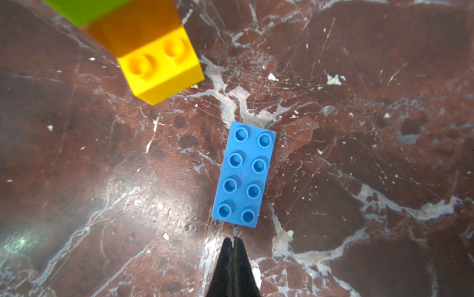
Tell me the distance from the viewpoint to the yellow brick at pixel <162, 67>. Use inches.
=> Approximately 3 in.
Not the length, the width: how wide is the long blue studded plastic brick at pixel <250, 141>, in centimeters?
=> Approximately 3 cm.
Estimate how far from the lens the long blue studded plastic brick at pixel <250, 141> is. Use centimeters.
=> Approximately 11 cm.
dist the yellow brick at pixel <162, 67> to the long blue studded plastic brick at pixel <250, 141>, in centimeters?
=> Approximately 6 cm.
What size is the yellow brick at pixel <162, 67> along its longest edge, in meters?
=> Approximately 0.03 m.
